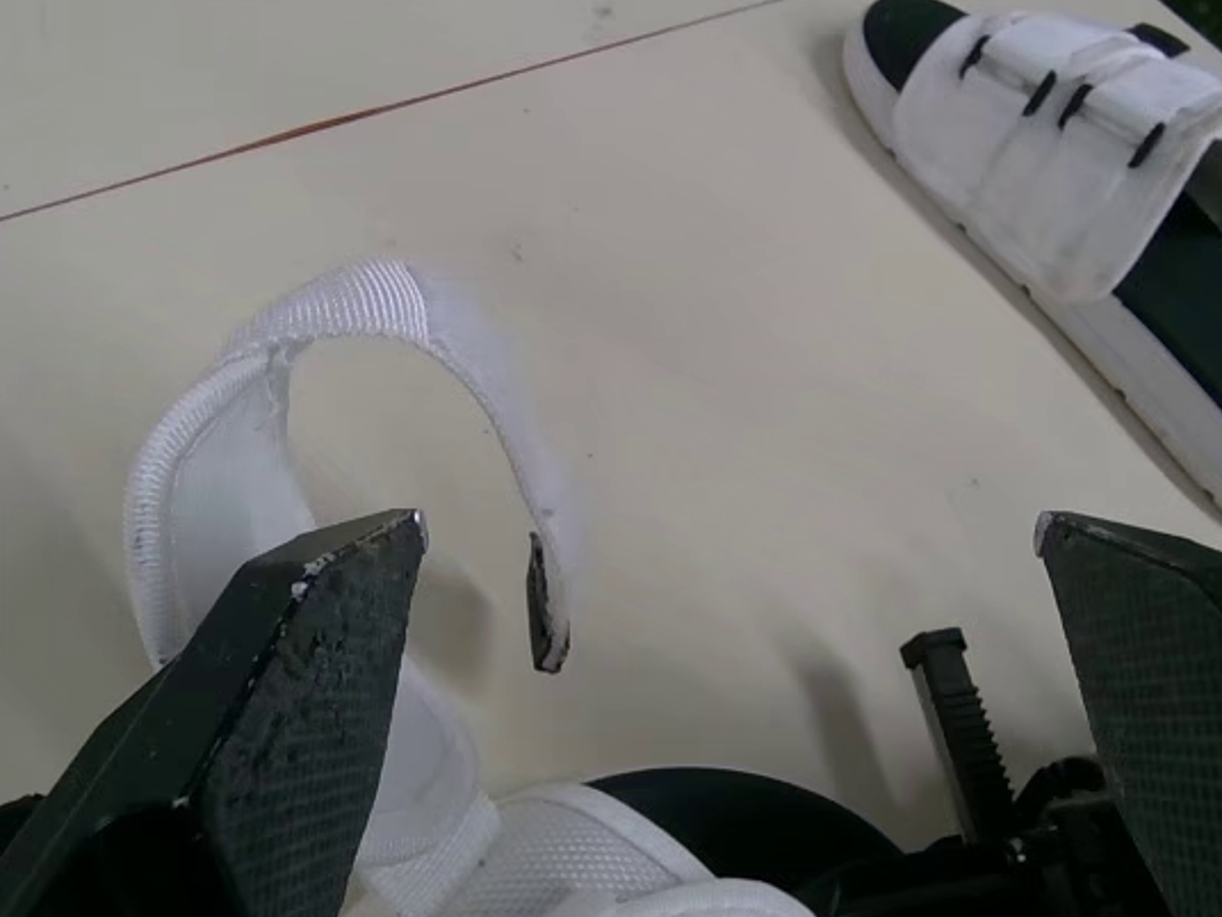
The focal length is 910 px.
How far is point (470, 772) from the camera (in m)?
0.142
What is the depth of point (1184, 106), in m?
0.281
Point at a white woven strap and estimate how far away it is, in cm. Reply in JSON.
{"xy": [1054, 131], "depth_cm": 29.7}
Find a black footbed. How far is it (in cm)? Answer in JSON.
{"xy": [1191, 288], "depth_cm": 31.6}
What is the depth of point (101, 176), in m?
0.227
